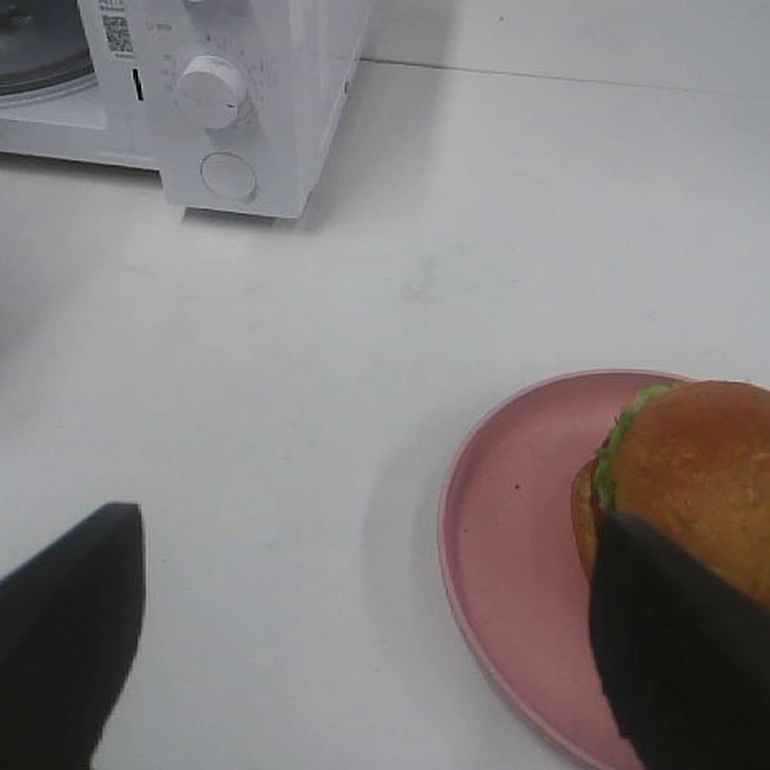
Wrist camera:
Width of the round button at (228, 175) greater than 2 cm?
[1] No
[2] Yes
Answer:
[2] Yes
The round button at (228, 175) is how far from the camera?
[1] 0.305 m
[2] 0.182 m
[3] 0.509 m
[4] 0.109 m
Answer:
[3] 0.509 m
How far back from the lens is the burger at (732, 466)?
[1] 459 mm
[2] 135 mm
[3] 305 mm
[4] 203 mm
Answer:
[3] 305 mm
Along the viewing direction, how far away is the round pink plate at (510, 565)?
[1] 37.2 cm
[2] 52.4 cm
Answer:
[1] 37.2 cm
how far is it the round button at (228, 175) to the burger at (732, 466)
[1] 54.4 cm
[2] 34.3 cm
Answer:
[2] 34.3 cm
